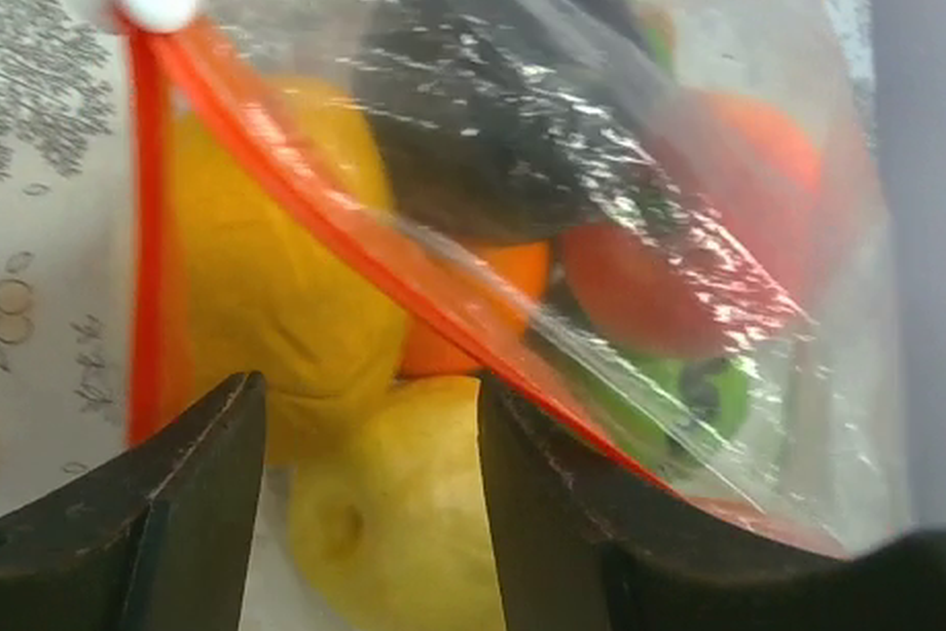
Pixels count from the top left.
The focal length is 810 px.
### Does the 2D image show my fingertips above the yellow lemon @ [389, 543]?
Yes.

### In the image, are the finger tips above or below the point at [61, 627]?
Above.

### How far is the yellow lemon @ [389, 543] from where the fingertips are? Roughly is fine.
About 0.05 m.

